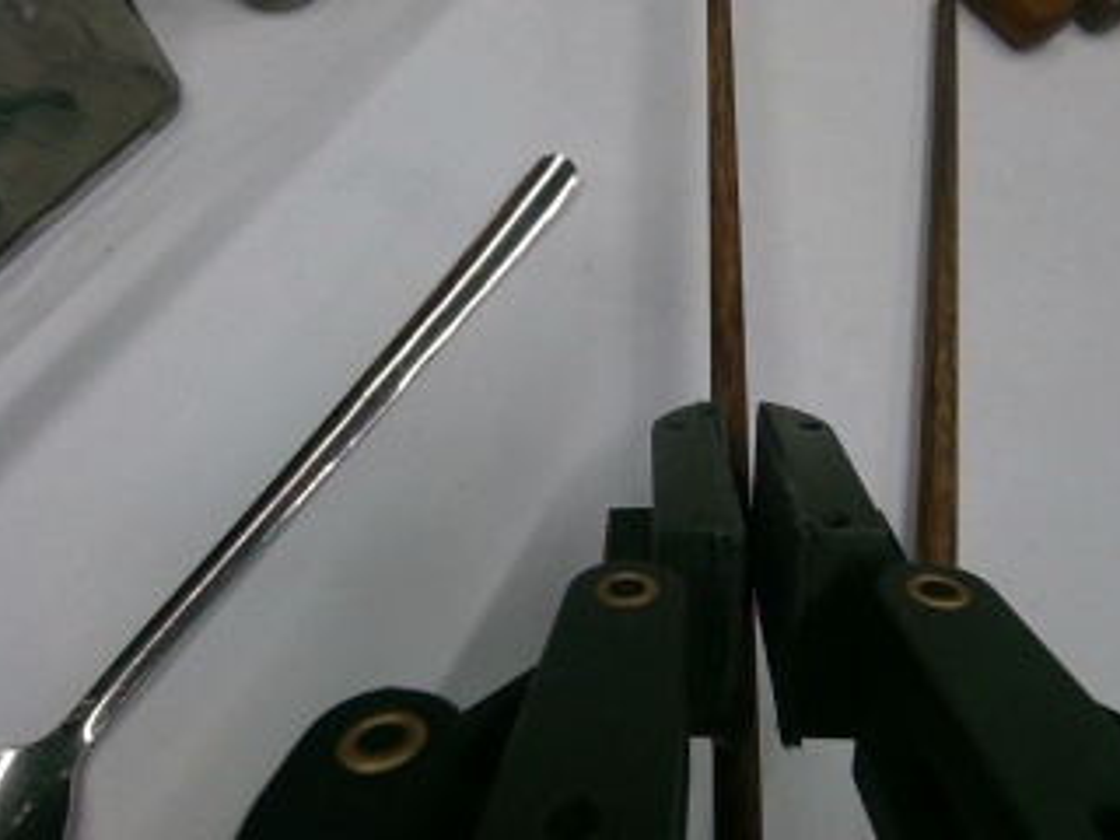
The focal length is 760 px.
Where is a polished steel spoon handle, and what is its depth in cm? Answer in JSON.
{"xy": [540, 194], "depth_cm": 16.4}
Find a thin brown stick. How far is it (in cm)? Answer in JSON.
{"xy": [939, 400], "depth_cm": 15.0}
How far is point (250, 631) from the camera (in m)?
0.119
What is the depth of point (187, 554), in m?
0.124
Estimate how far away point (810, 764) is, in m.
0.099
